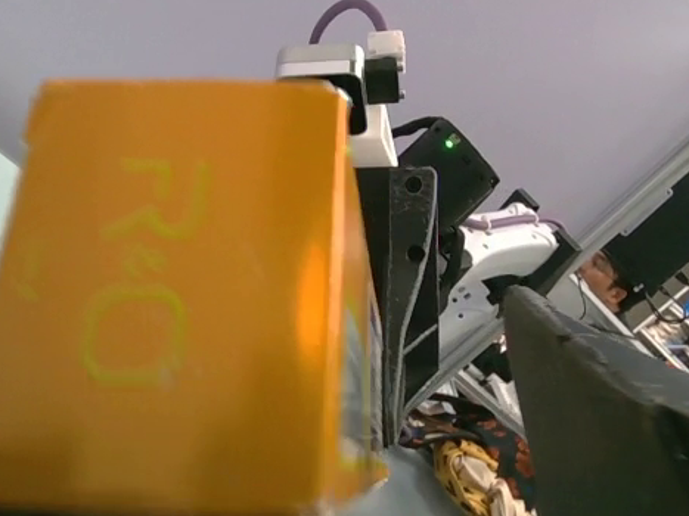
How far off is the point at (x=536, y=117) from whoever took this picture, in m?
It's roughly 0.875 meters from the lens.

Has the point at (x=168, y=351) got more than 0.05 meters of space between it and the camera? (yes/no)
Yes.

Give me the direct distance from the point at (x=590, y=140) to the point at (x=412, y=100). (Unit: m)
Close to 0.303 meters.

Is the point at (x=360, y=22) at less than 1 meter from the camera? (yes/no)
Yes.

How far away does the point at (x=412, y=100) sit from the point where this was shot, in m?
That's 0.849 meters.

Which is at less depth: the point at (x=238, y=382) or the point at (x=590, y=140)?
Looks like the point at (x=238, y=382).

